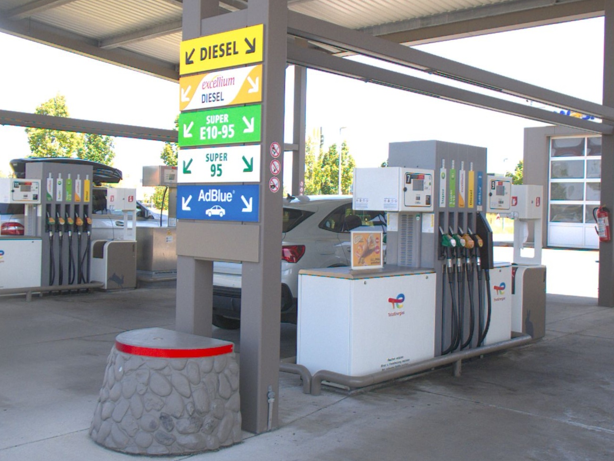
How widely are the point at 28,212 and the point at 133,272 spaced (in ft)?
6.55

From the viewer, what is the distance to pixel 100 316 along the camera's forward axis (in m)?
9.76

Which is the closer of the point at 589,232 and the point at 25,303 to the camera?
the point at 25,303

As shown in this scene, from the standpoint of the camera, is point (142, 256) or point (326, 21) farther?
point (142, 256)

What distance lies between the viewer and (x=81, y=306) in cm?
1058

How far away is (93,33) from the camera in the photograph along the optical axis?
18.0m

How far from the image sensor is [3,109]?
35.0 feet

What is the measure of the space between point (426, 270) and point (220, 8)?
2889mm

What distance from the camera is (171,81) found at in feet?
66.6

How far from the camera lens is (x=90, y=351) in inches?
299

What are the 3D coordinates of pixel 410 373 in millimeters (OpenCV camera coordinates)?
(833, 1093, 6200)

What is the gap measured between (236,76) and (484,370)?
3.62 m

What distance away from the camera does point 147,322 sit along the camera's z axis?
9.52 metres

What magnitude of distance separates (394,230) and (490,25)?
8427 mm

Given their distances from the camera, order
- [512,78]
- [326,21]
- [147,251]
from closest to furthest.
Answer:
[326,21] → [512,78] → [147,251]

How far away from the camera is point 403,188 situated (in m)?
6.50

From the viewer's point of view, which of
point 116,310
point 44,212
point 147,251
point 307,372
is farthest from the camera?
point 147,251

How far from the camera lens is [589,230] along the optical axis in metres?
24.8

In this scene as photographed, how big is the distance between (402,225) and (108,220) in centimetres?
845

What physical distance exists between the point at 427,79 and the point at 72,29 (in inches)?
495

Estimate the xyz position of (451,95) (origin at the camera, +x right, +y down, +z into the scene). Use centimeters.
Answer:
(150, -134, 791)

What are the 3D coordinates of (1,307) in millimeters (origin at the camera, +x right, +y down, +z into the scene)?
(-4221, 1017, 10357)

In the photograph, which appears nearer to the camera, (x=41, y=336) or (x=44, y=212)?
(x=41, y=336)
